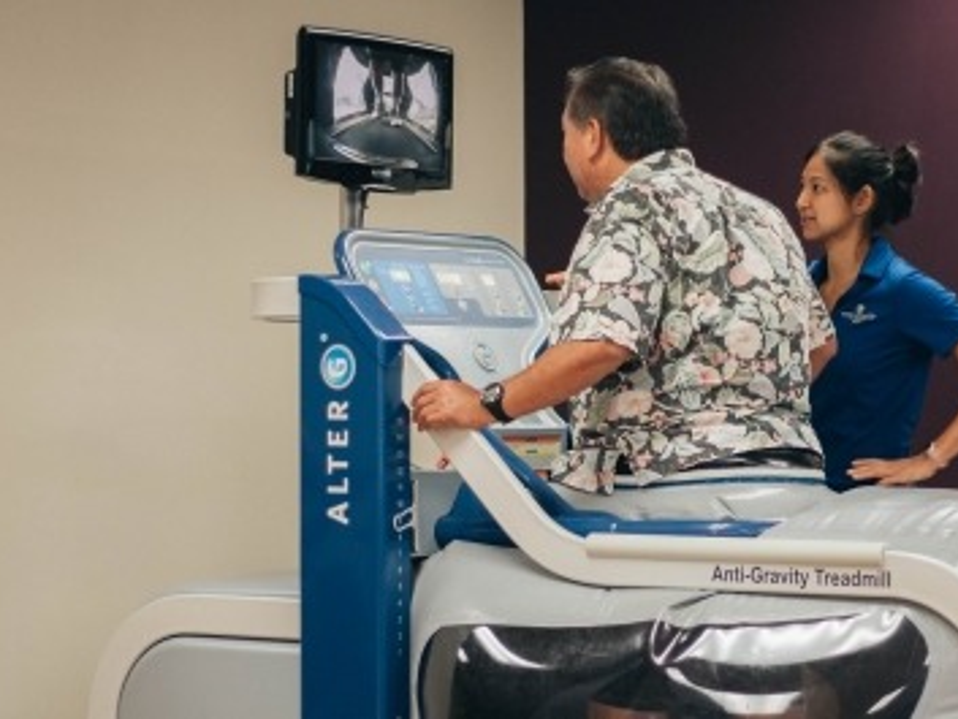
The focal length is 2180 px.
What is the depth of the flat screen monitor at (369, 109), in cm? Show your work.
Edge pixels: (284, 109), (453, 109)
Real size ≈ 29.6 cm
Size in the image = 453 - 284 = 169 px
Distance = focal length · real size / size in the image = 2180 · 29.6 / 169 = 381.8 cm
